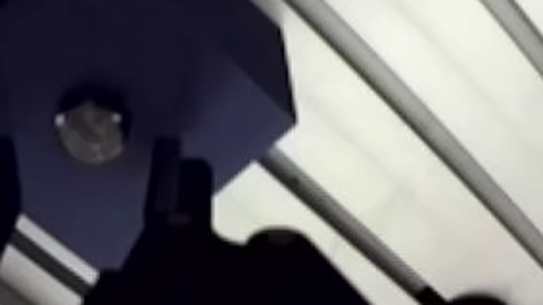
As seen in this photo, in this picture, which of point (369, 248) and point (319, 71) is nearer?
point (319, 71)

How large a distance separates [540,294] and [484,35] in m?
0.13

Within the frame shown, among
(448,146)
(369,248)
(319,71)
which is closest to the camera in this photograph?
(319,71)

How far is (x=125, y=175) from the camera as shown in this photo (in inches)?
7.56

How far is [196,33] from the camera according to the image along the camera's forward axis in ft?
0.58

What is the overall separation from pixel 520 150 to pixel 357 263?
3.13 inches

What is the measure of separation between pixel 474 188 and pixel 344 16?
94mm

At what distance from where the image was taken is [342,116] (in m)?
0.27

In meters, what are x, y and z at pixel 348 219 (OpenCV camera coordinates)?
(0.031, 0.027, 0.295)

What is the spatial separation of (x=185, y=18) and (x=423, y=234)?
0.16 m

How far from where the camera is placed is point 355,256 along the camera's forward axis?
29.5cm

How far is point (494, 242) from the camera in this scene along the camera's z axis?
11.68 inches

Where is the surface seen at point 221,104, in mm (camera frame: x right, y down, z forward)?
(-12, -12, 183)

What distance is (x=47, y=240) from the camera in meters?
0.29

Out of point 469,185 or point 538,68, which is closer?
point 538,68

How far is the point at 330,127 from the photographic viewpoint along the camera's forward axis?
0.27 m

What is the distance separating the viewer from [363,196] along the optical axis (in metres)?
0.28

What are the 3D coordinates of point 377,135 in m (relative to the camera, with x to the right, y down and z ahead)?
(0.039, -0.006, 0.270)

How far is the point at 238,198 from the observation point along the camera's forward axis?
0.28 metres

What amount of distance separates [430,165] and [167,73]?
0.437 feet

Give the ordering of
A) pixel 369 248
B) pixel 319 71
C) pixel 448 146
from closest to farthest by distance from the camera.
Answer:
1. pixel 319 71
2. pixel 448 146
3. pixel 369 248

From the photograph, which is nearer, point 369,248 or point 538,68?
point 538,68

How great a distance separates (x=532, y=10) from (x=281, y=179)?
0.11 metres
